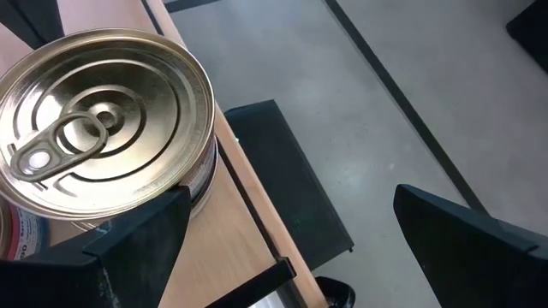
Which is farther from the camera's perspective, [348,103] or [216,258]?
[348,103]

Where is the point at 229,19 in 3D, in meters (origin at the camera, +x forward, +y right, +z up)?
(1.493, -0.226, 0.726)

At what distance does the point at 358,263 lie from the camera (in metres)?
1.138

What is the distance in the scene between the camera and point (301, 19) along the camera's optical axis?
1576mm

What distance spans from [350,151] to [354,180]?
0.147m

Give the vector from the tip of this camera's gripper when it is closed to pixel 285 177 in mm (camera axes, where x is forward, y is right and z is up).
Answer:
(610, 25, -43)

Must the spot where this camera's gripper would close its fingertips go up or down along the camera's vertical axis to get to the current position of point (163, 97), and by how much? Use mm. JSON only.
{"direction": "up", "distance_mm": 42}

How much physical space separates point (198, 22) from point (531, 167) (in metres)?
1.918

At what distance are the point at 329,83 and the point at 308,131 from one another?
1.027 feet

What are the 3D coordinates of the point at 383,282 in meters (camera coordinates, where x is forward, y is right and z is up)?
(1.128, 0.456, -0.529)

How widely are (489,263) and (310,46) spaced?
5.176 ft

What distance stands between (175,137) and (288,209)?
1.978 ft

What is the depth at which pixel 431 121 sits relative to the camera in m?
1.466

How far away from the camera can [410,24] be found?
1.705m

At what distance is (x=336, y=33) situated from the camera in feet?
5.179

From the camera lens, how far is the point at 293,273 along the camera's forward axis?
0.150 meters

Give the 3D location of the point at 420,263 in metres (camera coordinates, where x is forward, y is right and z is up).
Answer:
(0.092, 0.050, -0.037)

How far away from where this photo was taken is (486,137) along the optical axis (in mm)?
1482

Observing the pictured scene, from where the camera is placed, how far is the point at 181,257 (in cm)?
17.4

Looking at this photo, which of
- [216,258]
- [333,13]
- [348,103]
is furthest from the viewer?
[333,13]

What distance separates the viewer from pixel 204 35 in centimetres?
142.8

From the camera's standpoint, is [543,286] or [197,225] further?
[197,225]

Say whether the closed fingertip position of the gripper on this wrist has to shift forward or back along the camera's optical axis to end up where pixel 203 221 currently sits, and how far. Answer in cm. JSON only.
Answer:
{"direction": "forward", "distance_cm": 7.4}

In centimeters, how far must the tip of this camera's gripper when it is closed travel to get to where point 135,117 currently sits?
7.4

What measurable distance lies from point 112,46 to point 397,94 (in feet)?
5.215

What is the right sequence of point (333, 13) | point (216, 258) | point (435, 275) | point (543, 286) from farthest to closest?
point (333, 13)
point (216, 258)
point (435, 275)
point (543, 286)

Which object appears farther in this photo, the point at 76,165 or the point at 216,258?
the point at 216,258
